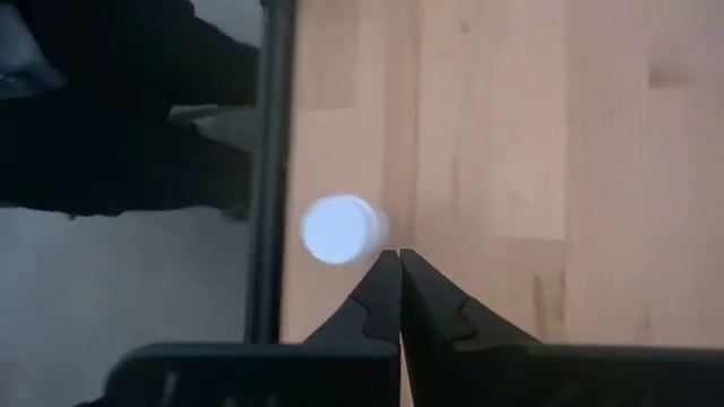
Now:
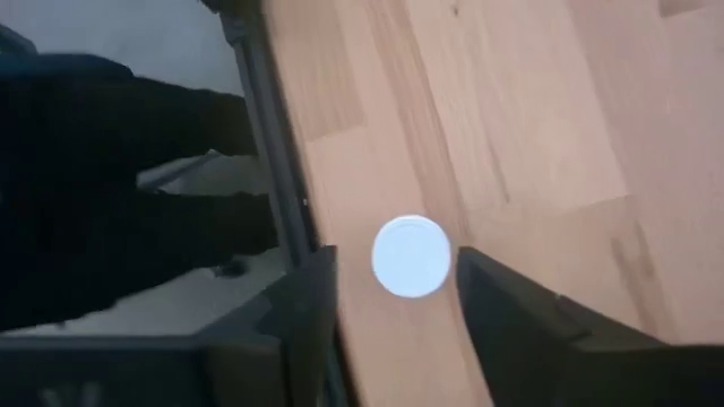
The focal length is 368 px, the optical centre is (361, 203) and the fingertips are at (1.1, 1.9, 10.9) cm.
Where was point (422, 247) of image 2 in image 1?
[351, 222]
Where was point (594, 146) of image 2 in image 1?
[548, 187]
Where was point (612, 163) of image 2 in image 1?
[559, 207]
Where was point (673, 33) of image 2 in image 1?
[654, 108]
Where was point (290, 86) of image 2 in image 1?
[301, 56]
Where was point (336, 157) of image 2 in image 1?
[320, 130]
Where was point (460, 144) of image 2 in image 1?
[430, 150]
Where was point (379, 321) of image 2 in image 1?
[318, 282]
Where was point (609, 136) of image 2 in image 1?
[564, 182]
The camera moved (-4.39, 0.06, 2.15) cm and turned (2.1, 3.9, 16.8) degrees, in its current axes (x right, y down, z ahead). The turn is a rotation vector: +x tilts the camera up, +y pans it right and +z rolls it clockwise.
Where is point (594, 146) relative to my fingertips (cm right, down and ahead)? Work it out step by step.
Same point in image 1: (548, 187)
Lens distortion: small
Corrected for the turn = (548, 187) rotated by (-2.1, -3.9, -16.8) degrees = (507, 153)
Shift in x = 507 - 594 = -87 px
Pixels from centre = 507 - 361 = 146 px
Depth = (focal length * move right - pixels from centre * move ahead) / shift = (368 * (-4.39) - 146 * 2.15) / (-87) = (-1615.52 - 313.9) / (-87) = -1929.42 / (-87) = 22.2 cm
Right of the camera ≈ 14.2 cm
Down from the camera ≈ -3.5 cm
Offset = (right, down, depth) - fingertips = (14.2, -3.5, 22.2) - (1.1, 1.9, 10.9) = (13.1, -5.4, 11.3) cm
If I closed now, would that point be between the fingertips? no
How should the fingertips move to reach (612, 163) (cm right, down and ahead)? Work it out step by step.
Same point in image 1: (559, 207)
Lens distortion: small
Corrected for the turn = (559, 207) rotated by (-2.1, -3.9, -16.8) degrees = (523, 168)
Shift in x = 523 - 612 = -89 px
Pixels from centre = 523 - 361 = 162 px
Depth = (focal length * move right - pixels from centre * move ahead) / shift = (368 * (-4.39) - 162 * 2.15) / (-89) = (-1615.52 - 348.3) / (-89) = -1963.82 / (-89) = 22.1 cm
Right of the camera ≈ 15.3 cm
Down from the camera ≈ -2.5 cm
Offset = (right, down, depth) - fingertips = (15.3, -2.5, 22.1) - (1.1, 1.9, 10.9) = (14.2, -4.4, 11.2) cm
If I closed now, would that point be between the fingertips? no
